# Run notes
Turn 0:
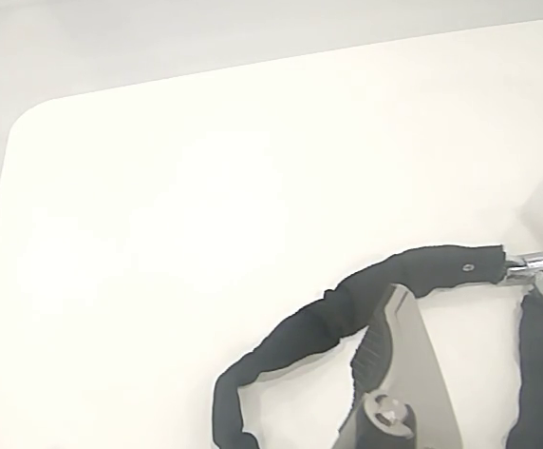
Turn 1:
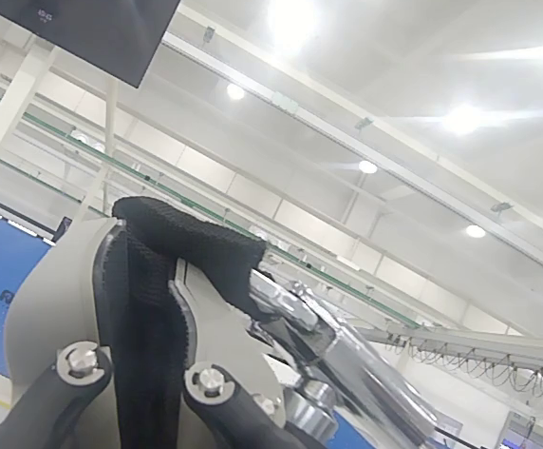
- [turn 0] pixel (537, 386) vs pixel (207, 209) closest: Pixel (537, 386)
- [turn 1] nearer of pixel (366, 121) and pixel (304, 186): Pixel (366, 121)
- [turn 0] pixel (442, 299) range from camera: 35.2 cm
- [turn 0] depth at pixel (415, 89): 49.7 cm
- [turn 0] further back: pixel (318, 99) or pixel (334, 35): Pixel (334, 35)
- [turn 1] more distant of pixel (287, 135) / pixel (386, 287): Pixel (386, 287)
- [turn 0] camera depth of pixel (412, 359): 10.9 cm
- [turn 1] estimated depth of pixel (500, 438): 682.6 cm
